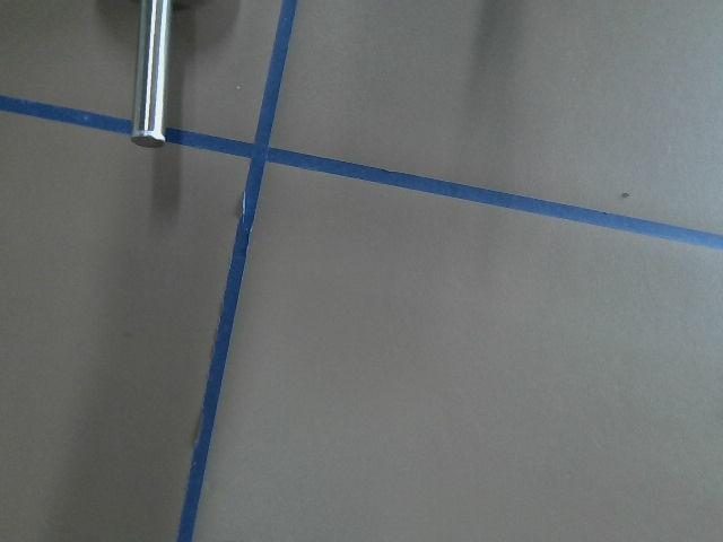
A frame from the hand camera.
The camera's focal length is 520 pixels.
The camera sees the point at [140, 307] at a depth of 35cm.
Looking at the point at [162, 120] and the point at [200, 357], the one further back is the point at [200, 357].
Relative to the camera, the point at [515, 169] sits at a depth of 37cm.
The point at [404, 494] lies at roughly 36cm from the camera.
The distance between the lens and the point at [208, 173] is 36cm.
